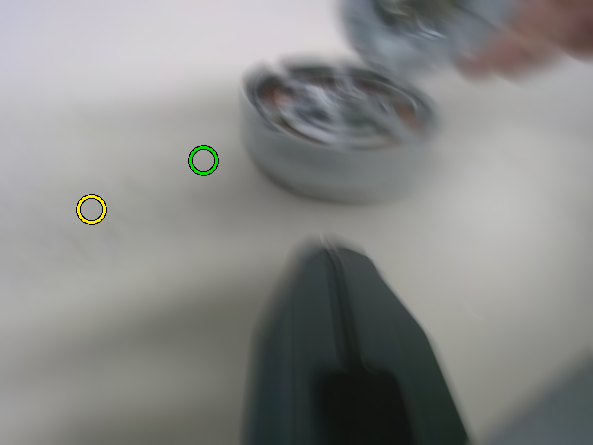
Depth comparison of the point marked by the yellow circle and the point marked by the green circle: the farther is the point marked by the green circle.
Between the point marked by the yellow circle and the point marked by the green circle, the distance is 54 millimetres.
